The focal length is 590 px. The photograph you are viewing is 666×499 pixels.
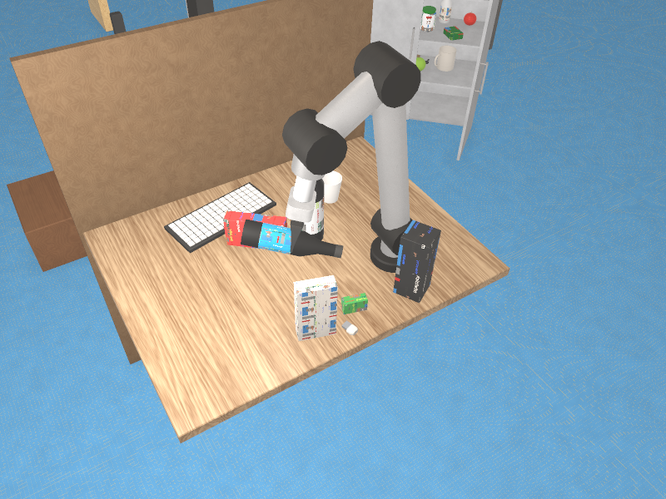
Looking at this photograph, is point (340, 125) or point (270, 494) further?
point (270, 494)

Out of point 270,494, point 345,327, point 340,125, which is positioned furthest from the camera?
point 270,494

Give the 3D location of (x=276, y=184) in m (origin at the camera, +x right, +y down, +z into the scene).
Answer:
(-0.174, -0.202, 1.825)

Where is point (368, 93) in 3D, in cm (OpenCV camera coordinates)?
(6.9, -30.5, 115.3)

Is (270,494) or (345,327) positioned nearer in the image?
(345,327)

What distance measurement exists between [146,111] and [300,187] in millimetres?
551

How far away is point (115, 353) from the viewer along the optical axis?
213.8 centimetres

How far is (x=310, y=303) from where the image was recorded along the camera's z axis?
1.32 metres

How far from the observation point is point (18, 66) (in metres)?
1.30

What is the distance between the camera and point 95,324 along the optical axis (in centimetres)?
222.8

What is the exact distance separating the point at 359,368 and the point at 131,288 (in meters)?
0.92

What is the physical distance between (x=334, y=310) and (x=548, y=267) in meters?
1.45

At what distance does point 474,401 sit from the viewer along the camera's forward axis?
79.91 inches

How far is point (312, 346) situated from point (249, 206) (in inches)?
20.42

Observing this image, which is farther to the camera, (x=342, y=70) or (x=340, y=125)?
(x=342, y=70)

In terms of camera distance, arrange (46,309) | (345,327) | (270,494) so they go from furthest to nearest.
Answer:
(46,309), (270,494), (345,327)

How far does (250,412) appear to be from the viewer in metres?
1.98

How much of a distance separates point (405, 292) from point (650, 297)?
1410 millimetres

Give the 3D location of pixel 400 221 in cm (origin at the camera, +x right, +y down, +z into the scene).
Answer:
(16.8, -6.9, 146.6)

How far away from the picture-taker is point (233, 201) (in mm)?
1737

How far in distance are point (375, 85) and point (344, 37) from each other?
25.53 inches

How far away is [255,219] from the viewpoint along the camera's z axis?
5.149ft

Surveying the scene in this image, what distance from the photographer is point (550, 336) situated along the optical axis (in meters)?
2.23
